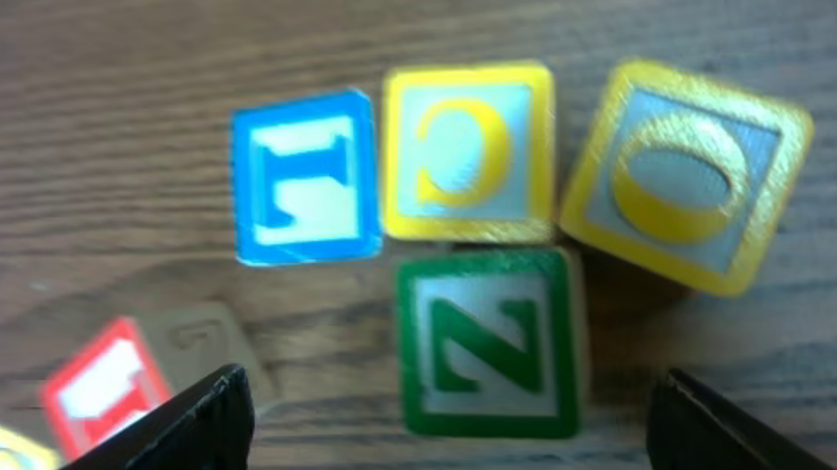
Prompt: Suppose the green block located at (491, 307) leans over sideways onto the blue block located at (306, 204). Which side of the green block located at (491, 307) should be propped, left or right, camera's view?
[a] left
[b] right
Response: [a]

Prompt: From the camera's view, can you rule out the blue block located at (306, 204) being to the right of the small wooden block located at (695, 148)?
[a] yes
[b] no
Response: [a]

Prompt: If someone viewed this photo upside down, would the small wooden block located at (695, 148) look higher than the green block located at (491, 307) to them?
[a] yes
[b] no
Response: [b]

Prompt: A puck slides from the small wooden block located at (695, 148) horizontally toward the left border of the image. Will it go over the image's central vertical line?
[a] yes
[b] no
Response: [a]

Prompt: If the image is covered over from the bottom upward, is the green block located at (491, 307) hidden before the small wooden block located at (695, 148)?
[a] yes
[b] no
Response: [a]

